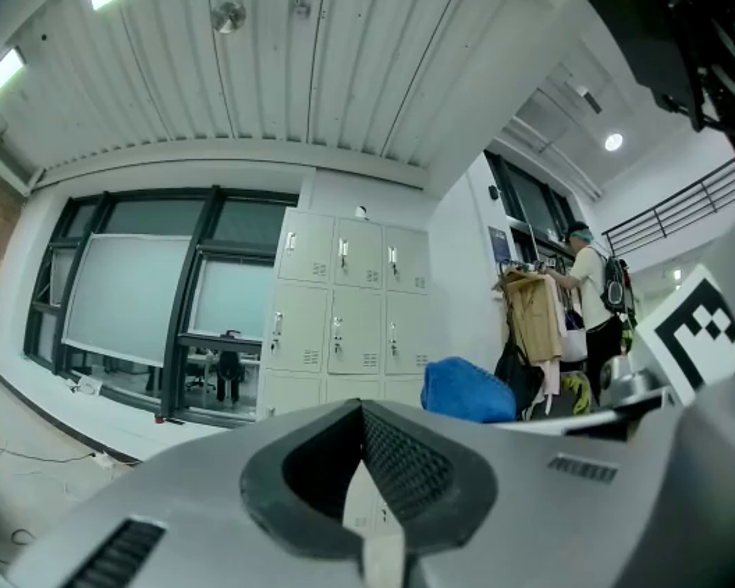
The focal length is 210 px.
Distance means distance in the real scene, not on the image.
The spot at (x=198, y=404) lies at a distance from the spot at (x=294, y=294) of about 1.5 meters.
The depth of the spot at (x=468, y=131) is 1.3 meters.
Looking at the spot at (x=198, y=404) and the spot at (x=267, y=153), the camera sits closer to the spot at (x=198, y=404).
